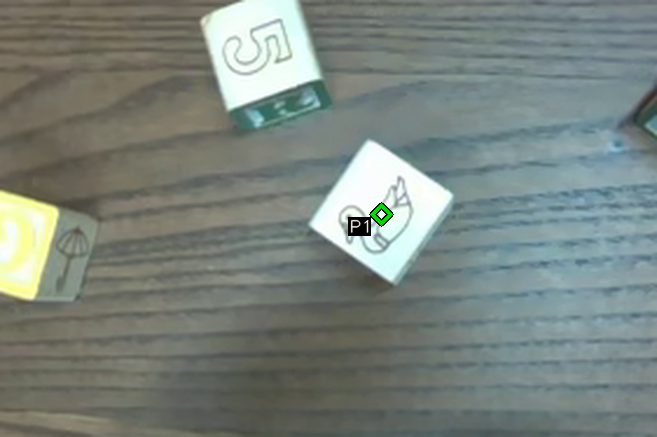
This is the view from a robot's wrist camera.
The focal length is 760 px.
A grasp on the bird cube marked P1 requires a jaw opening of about 3 cm.
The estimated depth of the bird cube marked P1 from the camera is 22 cm.
